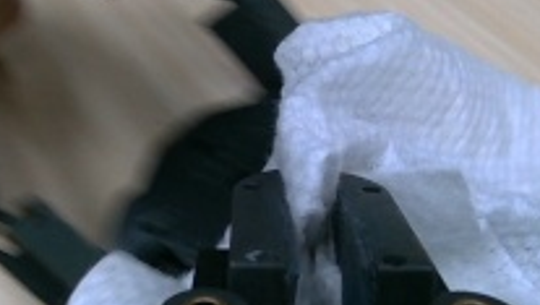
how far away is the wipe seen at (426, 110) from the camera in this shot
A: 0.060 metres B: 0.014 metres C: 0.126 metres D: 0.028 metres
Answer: C
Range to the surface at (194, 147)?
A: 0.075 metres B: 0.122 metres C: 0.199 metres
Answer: B
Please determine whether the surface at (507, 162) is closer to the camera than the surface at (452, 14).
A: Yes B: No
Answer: A
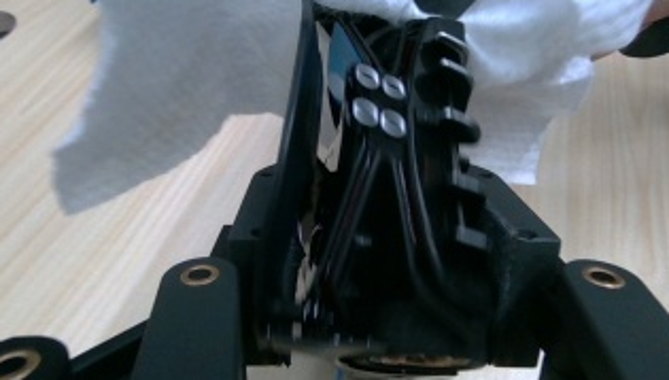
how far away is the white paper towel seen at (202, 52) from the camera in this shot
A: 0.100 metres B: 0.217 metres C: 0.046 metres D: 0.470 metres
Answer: A
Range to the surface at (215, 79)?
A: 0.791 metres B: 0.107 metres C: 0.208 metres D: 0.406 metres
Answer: B
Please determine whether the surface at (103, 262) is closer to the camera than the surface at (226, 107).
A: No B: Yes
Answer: A
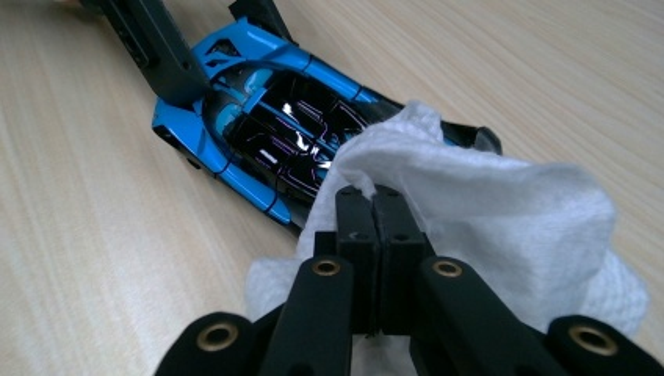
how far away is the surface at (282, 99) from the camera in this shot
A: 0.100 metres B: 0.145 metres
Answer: B
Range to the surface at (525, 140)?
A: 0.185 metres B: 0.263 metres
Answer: A
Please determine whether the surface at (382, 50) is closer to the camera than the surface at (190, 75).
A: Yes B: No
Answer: B
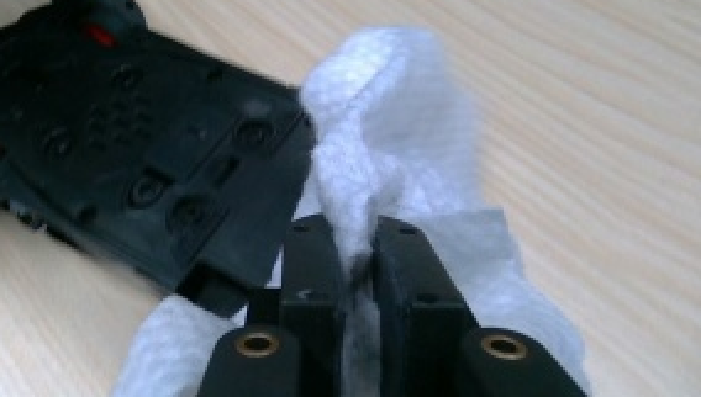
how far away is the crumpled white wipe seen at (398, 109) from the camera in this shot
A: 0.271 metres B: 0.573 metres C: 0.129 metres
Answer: C
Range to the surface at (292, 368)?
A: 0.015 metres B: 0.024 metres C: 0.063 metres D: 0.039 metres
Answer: C
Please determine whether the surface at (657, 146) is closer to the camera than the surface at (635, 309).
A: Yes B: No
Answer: B
